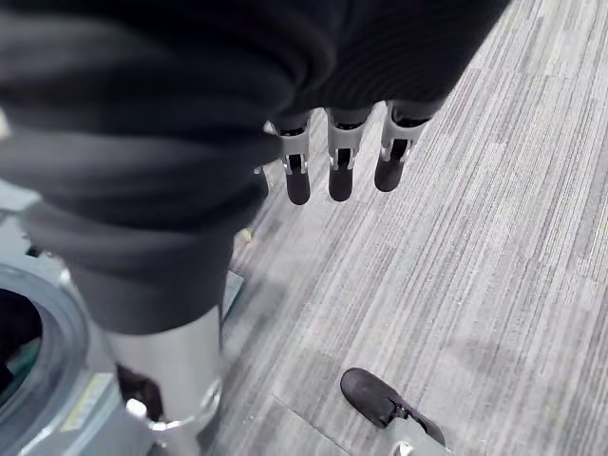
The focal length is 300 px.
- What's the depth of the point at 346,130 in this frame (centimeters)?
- 13.8 cm.
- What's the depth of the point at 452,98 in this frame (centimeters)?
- 71.2 cm.
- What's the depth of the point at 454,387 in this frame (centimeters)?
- 48.8 cm.
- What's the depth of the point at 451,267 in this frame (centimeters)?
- 56.2 cm.
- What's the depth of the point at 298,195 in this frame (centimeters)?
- 18.6 cm.
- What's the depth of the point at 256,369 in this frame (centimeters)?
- 59.1 cm.
